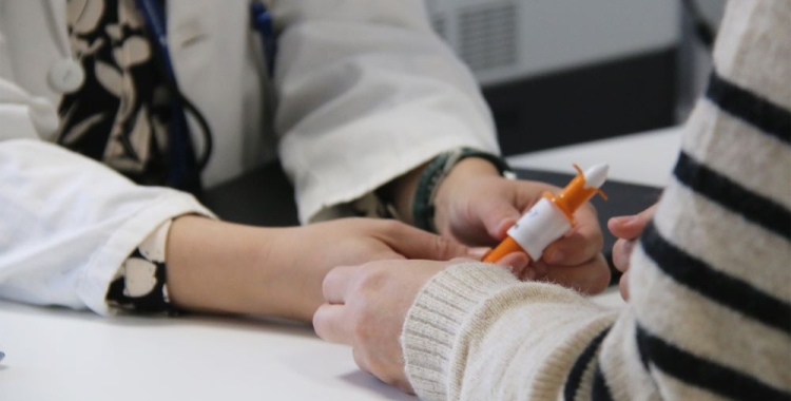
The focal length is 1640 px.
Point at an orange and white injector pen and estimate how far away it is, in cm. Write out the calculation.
Position in the image: (551, 216)
Opposite edges: (487, 262), (608, 168)
Size in pixels = √((608 − 487)² + (262 − 168)²) = 153 px
True size ≈ 10.5 cm
Depth = focal length × true size ÷ size in pixels = 1640 × 10.5 ÷ 153 = 112.5 cm
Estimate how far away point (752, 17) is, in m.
0.767
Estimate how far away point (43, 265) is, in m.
1.156
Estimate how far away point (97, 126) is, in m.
1.368
